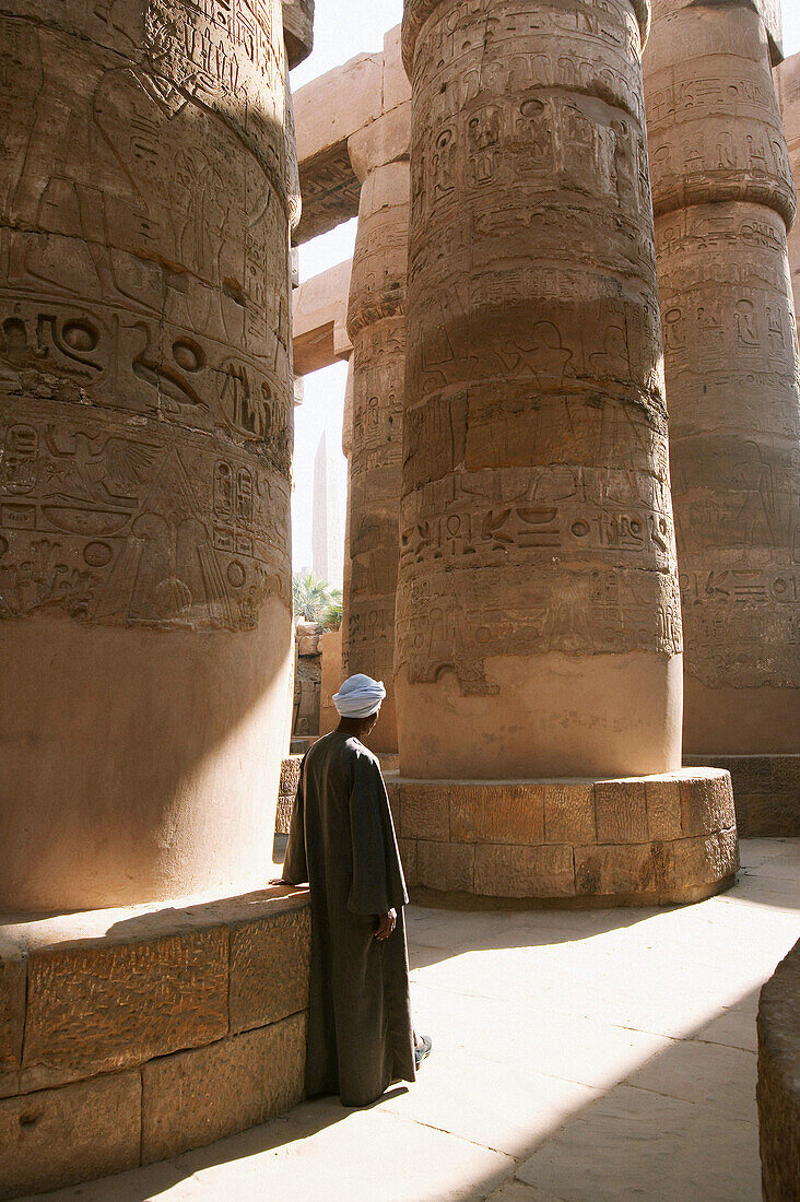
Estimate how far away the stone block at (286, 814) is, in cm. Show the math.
Edge pixels: (287, 795), (280, 834)
Physical span: about 33.1 cm
Apparent span = sqrt((287 - 280)^2 + (834 - 795)^2) = 40 px
Focal length: about 870 px
Depth = focal length * physical span / apparent span = 870 * 33.1 / 40 = 719.9 cm
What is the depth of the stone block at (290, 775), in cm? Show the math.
Edge pixels: (293, 754), (284, 796)
Physical span: about 36.9 cm
Apparent span = sqrt((293 - 284)^2 + (796 - 754)^2) = 43 px
Depth = focal length * physical span / apparent span = 870 * 36.9 / 43 = 746.6 cm
